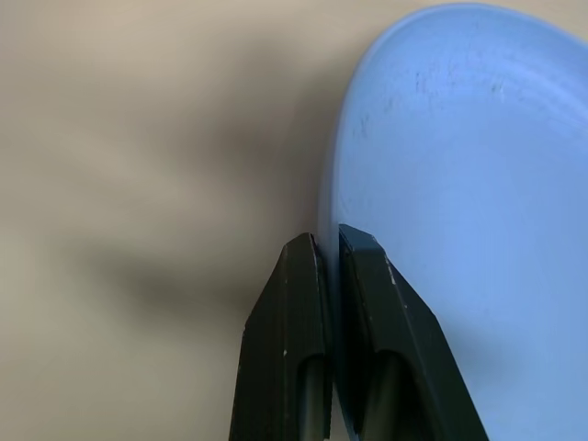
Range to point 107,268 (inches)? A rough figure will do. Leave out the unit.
4
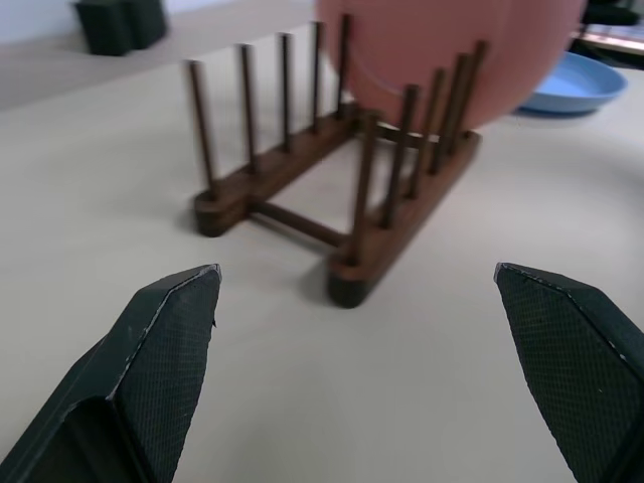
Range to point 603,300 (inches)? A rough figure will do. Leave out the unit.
3
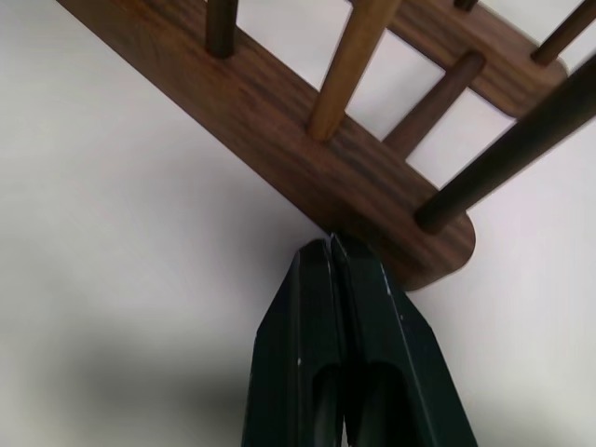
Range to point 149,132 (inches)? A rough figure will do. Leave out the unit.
5
